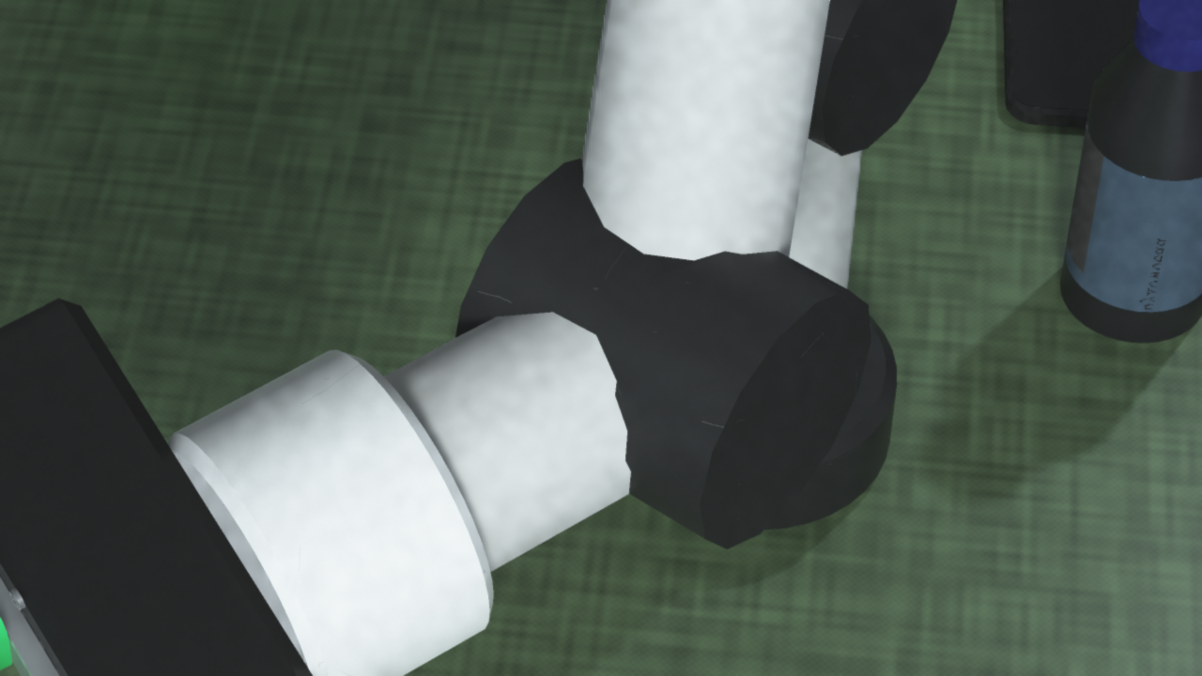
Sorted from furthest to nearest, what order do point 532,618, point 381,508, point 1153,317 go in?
point 1153,317 → point 532,618 → point 381,508

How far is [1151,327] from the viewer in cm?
113.3

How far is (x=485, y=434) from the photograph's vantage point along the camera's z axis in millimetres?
773

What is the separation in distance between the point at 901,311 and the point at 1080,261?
0.063 m

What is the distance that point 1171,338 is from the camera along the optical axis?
44.87 inches

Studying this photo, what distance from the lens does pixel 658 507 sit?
2.612ft

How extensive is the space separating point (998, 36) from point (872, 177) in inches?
3.67

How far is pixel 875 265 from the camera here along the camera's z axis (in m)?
1.162

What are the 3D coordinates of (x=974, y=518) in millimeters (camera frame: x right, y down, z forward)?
(119, 58, 1081)

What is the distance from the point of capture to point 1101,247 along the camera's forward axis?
43.92 inches

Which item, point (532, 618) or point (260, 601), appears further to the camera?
point (532, 618)

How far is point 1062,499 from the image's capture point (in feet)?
3.569

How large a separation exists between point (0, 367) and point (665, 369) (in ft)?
0.499

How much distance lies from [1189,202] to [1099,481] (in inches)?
3.73

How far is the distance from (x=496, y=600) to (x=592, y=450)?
0.915 ft

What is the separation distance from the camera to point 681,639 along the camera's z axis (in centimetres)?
104.4

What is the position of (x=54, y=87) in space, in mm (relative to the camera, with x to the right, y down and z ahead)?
(-196, -90, 1216)

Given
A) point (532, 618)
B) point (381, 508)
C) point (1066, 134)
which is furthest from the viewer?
point (1066, 134)

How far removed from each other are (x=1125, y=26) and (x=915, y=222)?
0.128 metres

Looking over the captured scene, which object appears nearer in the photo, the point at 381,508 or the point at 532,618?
the point at 381,508

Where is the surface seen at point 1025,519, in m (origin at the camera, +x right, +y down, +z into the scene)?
(0.136, 0.058, 1.082)

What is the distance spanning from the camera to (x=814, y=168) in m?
0.988

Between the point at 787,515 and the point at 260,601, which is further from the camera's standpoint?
the point at 787,515
